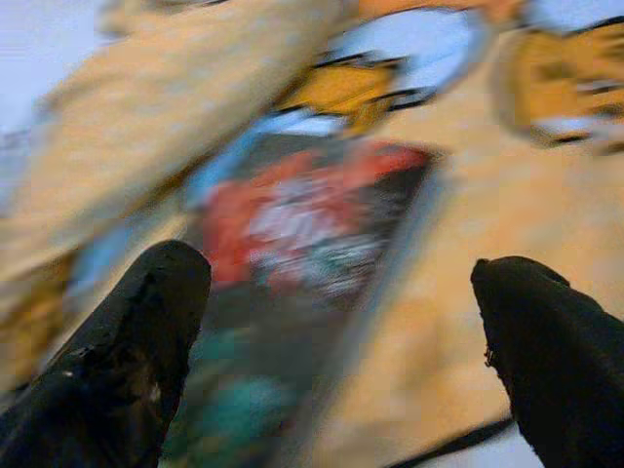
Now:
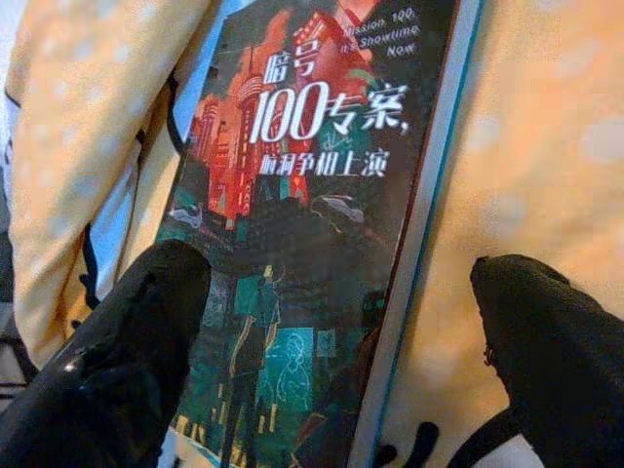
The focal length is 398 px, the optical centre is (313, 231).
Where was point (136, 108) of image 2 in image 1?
[168, 170]
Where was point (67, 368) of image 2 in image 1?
on the gripper
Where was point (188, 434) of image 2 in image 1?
hidden
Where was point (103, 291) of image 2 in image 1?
[74, 300]
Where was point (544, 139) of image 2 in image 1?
[440, 304]
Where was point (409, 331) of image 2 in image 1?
[330, 399]
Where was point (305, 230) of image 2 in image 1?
[279, 309]
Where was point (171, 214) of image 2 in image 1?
hidden
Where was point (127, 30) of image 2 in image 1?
[184, 114]
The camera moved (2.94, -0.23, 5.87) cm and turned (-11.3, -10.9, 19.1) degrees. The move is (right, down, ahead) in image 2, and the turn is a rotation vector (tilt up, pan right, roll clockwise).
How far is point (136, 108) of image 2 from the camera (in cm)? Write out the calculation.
In image 1: (168, 170)
Lens distortion: small
With the camera's turn undone = (168, 170) rotated by (11.3, 10.9, -19.1) degrees = (220, 132)
Shift in x = 220 - 136 = 84 px
Pixels from centre = 220 - 313 = -93 px
Depth = (focal length * move right - pixels from centre * move ahead) / shift = (398 * 2.94 - (-93) * 5.87) / 84 = (1170.12 - (-545.91)) / 84 = 1716.03 / 84 = 20.4 cm
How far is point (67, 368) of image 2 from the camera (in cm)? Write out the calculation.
In image 1: it moves with the camera, so can't triangulate
Depth by eye: about 5.5 cm
